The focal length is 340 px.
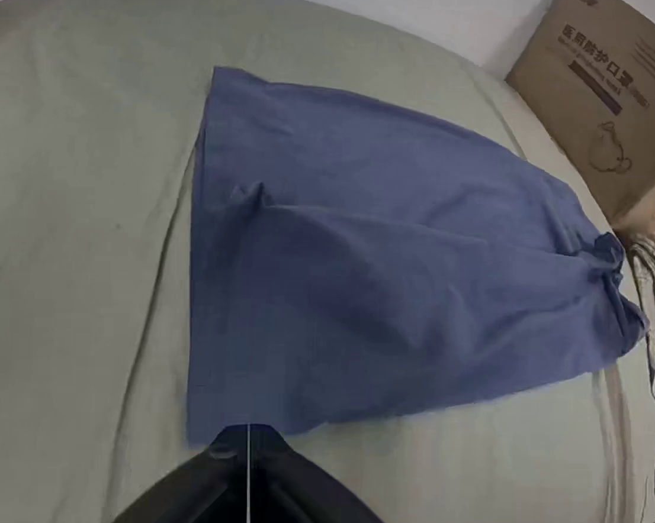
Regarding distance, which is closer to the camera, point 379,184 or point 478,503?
point 478,503

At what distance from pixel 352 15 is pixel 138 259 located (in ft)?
2.715

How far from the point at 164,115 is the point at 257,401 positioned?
0.867ft

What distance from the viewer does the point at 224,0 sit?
1.724 ft

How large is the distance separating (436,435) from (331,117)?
0.324 m

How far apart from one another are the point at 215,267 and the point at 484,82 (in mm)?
890

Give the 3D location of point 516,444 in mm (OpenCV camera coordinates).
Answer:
(167, 144, 231)

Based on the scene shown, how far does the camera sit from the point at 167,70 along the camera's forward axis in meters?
0.317

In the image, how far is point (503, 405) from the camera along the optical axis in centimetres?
24.4

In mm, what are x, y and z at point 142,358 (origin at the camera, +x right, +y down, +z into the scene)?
(-102, 55, 162)

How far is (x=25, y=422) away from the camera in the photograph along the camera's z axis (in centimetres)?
11.4

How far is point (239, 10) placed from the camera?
1.639 feet

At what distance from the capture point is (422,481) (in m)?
0.187

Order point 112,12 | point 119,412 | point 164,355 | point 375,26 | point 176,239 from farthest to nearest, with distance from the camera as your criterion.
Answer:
point 375,26 > point 112,12 > point 176,239 > point 164,355 > point 119,412

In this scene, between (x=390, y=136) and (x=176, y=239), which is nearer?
(x=176, y=239)

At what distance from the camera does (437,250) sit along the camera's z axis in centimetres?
30.1

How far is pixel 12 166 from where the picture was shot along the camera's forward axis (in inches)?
7.30

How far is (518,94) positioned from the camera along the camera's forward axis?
911mm

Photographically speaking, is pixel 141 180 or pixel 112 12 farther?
pixel 112 12

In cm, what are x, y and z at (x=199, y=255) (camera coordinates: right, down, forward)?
(-8.3, -0.5, 20.9)

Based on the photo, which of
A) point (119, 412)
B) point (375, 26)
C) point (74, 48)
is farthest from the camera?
point (375, 26)

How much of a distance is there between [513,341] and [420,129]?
0.286m

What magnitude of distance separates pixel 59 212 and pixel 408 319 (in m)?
0.267
